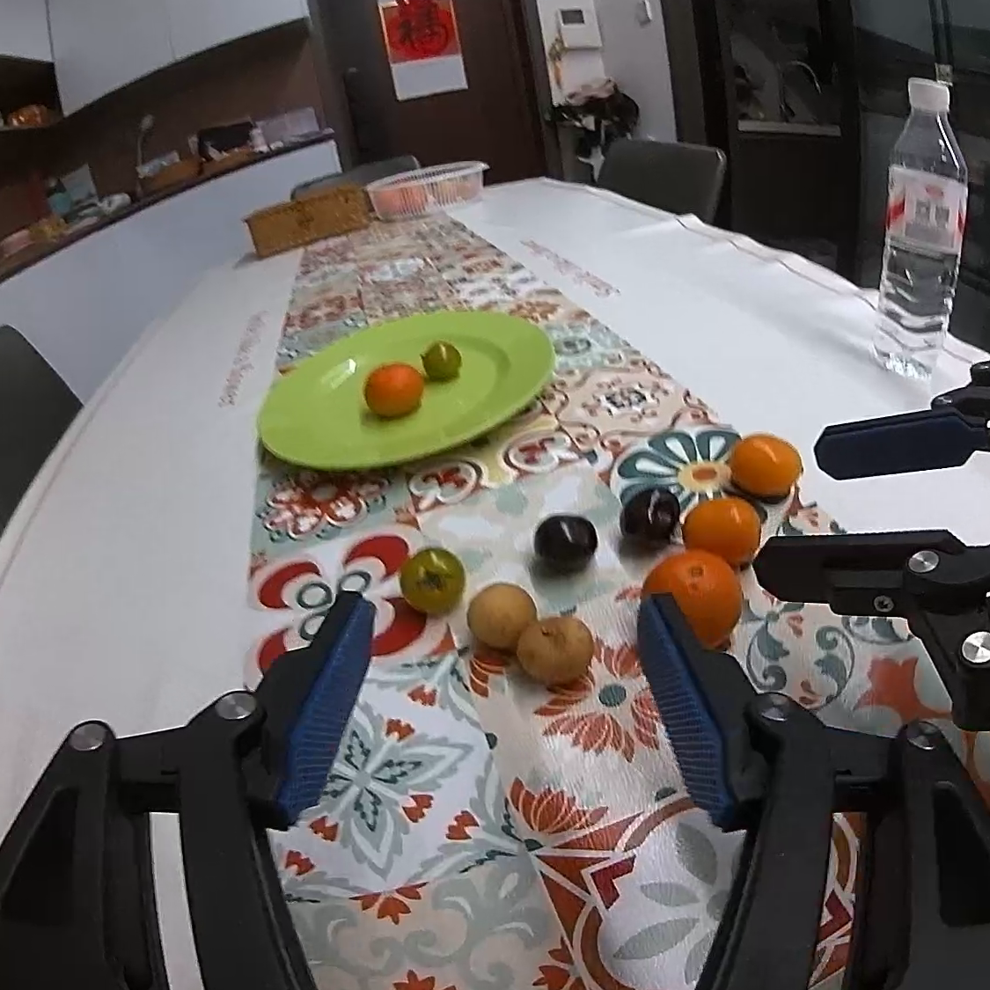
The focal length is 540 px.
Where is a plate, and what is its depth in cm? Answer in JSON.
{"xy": [317, 423], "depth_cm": 36.7}
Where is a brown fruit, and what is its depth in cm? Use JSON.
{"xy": [556, 645], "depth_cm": 18.3}
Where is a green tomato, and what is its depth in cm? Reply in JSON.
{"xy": [429, 578], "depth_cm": 21.9}
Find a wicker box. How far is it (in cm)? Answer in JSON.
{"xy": [292, 224], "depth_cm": 97.1}
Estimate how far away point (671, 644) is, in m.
0.095
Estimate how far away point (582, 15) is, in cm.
179.4
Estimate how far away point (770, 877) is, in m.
0.042
